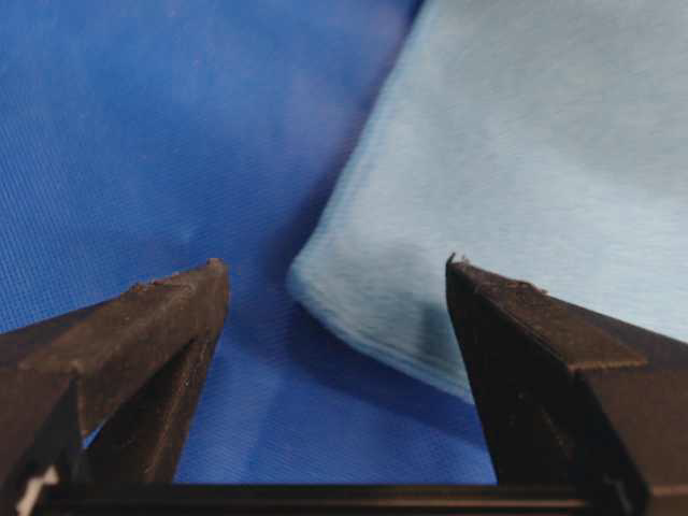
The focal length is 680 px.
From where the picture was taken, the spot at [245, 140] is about 0.179 meters away.
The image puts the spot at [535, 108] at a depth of 0.177 meters.
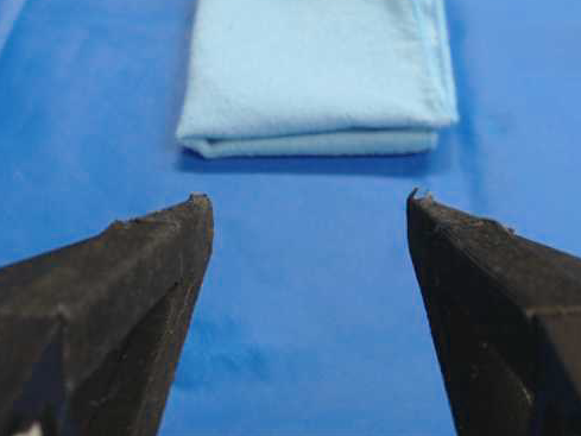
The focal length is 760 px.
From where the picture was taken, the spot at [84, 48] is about 0.464 meters away.
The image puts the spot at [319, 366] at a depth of 0.331 meters.
